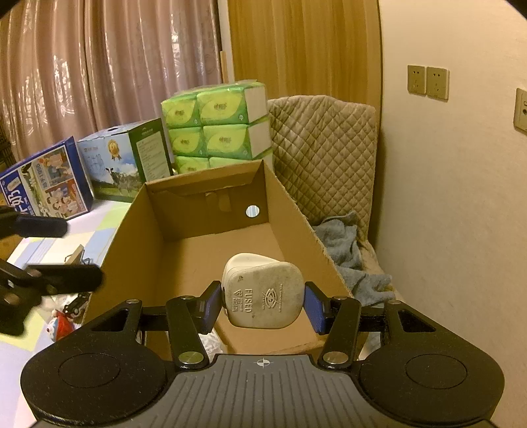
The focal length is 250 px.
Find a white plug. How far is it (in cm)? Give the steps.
Pixel: (263, 290)
Edge pixels: (222, 289), (304, 294)
Size in pixels = √((304 - 222)² + (294 - 289)²) = 82 px
Actual size ≈ 4.1 cm
Depth = focal length · actual size / size in pixels = 250 · 4.1 / 82 = 12.5 cm
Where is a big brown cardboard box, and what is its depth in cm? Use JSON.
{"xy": [204, 263], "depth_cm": 39.3}
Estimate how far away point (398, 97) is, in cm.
61.3
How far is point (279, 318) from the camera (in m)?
0.116
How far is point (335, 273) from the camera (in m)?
0.178
